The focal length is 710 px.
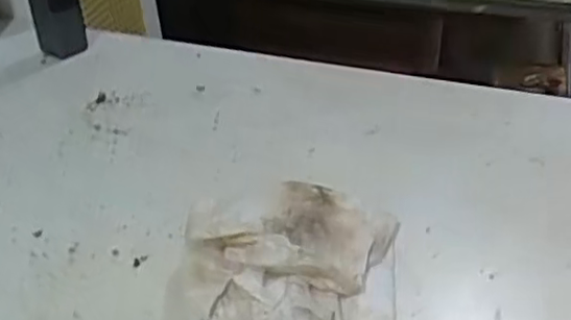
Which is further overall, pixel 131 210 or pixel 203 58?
pixel 203 58

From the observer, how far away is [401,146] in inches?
34.41

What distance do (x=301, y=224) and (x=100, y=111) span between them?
0.379 metres

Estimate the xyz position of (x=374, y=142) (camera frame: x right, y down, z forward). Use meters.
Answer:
(0.111, -0.022, 0.879)

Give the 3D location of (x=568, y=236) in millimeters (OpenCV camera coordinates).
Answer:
(294, 79, 715)

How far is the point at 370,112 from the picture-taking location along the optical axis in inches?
36.17

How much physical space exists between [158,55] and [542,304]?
683mm

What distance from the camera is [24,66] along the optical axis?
1.061 metres

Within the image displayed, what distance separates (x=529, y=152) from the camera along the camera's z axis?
846 mm

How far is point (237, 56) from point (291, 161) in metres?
0.263

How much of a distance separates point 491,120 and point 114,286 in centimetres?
51.7

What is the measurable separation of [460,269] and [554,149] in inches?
10.32

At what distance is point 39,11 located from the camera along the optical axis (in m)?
1.042

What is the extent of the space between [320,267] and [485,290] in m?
0.176

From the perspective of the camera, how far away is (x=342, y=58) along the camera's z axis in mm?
2199

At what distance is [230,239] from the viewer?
660mm

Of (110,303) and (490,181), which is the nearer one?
(110,303)

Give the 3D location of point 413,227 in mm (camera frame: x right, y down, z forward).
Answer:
(134, 71, 729)

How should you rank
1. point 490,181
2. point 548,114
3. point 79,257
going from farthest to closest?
point 548,114, point 490,181, point 79,257

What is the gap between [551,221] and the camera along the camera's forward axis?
73.9 cm

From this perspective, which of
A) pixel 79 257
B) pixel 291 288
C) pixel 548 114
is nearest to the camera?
pixel 291 288

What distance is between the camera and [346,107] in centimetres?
92.2

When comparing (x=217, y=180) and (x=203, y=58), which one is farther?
(x=203, y=58)
